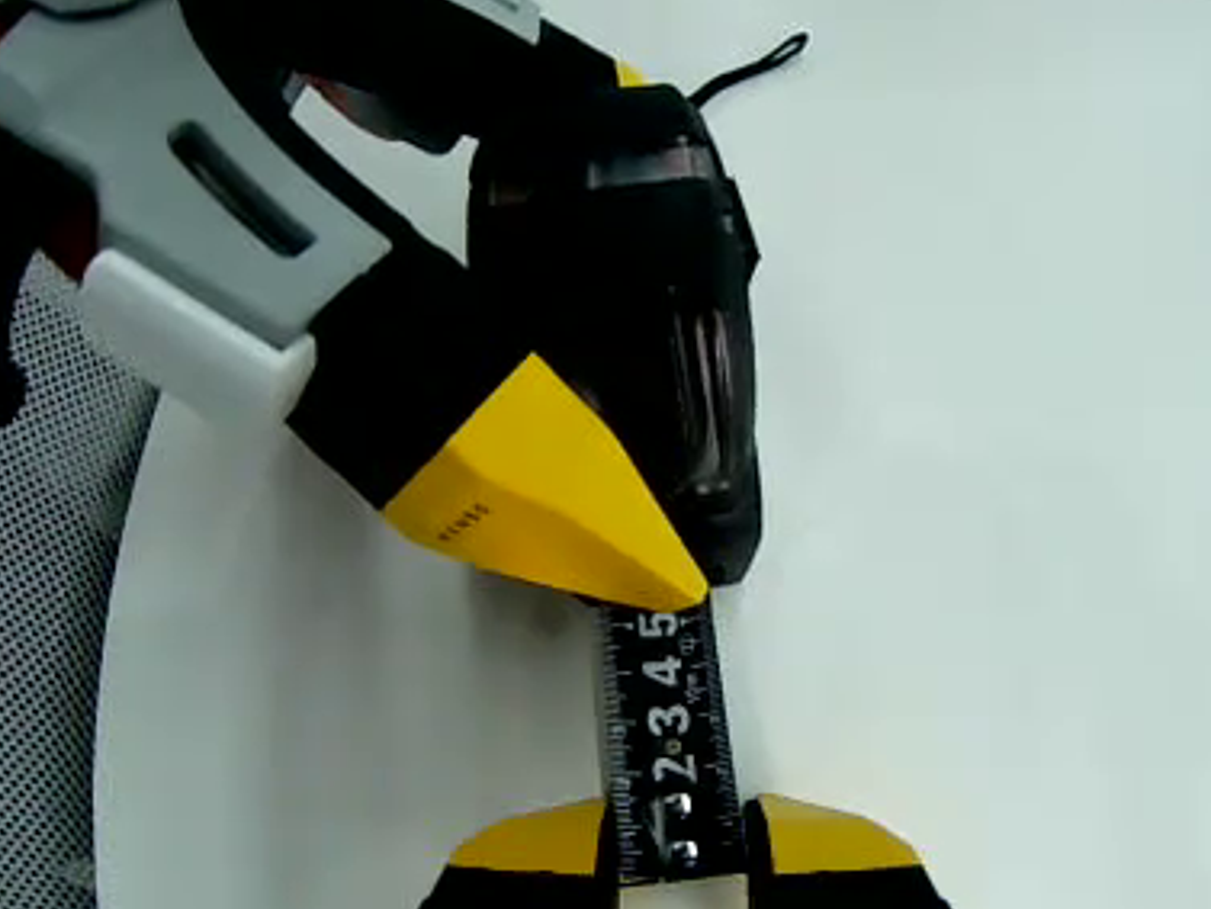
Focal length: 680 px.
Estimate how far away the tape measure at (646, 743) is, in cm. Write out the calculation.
Physical size ≈ 2.3 cm
Edge pixels: (601, 750), (729, 732)
Apparent size = √((729 - 601)² + (750 - 732)²) = 129 px
Distance = focal length · physical size / apparent size = 680 · 2.3 / 129 = 12.1 cm
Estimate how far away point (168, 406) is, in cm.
19.3
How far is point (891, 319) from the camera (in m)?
0.182
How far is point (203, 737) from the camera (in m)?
0.135
